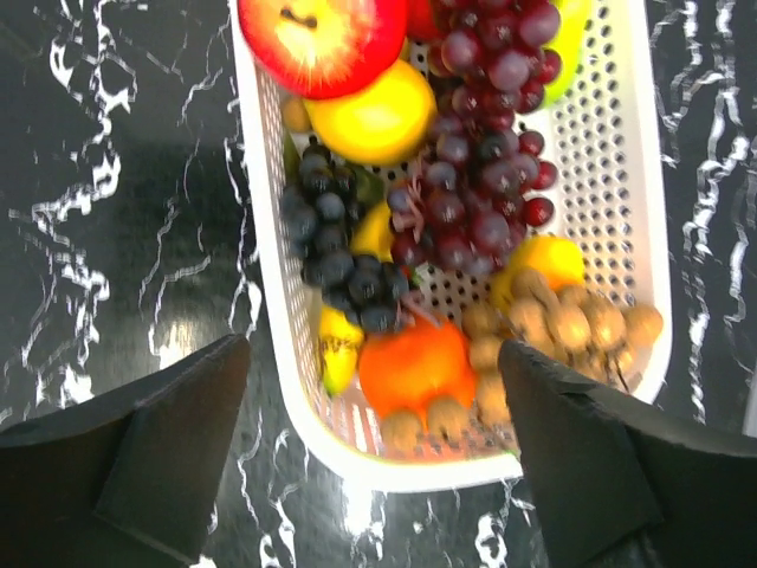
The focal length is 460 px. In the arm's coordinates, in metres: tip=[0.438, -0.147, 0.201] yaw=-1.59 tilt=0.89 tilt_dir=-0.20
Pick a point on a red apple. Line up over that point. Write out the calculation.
Red apple: at (324, 47)
Spot straight below the gripper: (328, 321)
Gap right in the image ~ -0.011 m
Gap up in the image ~ 0.127 m
Image right, in the arm's axes = (cos(yaw), sin(yaw)) = (cos(-1.59), sin(-1.59)) = (-0.019, -1.000)
Image up, in the arm's axes = (-sin(yaw), cos(yaw)) = (1.000, -0.019)
Move = gap right * image right + gap up * image up = -0.011 * (-0.019, -1.000) + 0.127 * (1.000, -0.019) = (0.127, 0.009) m
Target = tip + move = (0.438, -0.147) + (0.127, 0.009) = (0.565, -0.138) m
Length of the move = sqrt(0.127**2 + 0.009**2) = 0.127 m
Lined up to begin with (within 0.02 m)? 0.127 >= 0.02, so no
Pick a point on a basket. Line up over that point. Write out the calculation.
Basket: at (600, 130)
Spot straight below the gripper: (328, 321)
Gap right in the image ~ 0.181 m
Gap up in the image ~ 0.127 m
Image right, in the arm's axes = (cos(yaw), sin(yaw)) = (cos(-1.59), sin(-1.59)) = (-0.019, -1.000)
Image up, in the arm's axes = (-sin(yaw), cos(yaw)) = (1.000, -0.019)
Move = gap right * image right + gap up * image up = 0.181 * (-0.019, -1.000) + 0.127 * (1.000, -0.019) = (0.124, -0.183) m
Target = tip + move = (0.438, -0.147) + (0.124, -0.183) = (0.562, -0.330) m
Length of the move = sqrt(0.124**2 + (-0.183)**2) = 0.221 m
Lined up to begin with (within 0.02 m)? 0.221 >= 0.02, so no
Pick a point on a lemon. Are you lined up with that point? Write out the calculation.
Lemon: at (374, 127)
Spot straight below the gripper: (328, 321)
Gap right in the image ~ 0.025 m
Gap up in the image ~ 0.114 m
Image right, in the arm's axes = (cos(yaw), sin(yaw)) = (cos(-1.59), sin(-1.59)) = (-0.019, -1.000)
Image up, in the arm's axes = (-sin(yaw), cos(yaw)) = (1.000, -0.019)
Move = gap right * image right + gap up * image up = 0.025 * (-0.019, -1.000) + 0.114 * (1.000, -0.019) = (0.114, -0.027) m
Target = tip + move = (0.438, -0.147) + (0.114, -0.027) = (0.552, -0.174) m
Length of the move = sqrt(0.114**2 + (-0.027)**2) = 0.117 m
Lined up (within 0.02 m)? 0.117 >= 0.02, so no
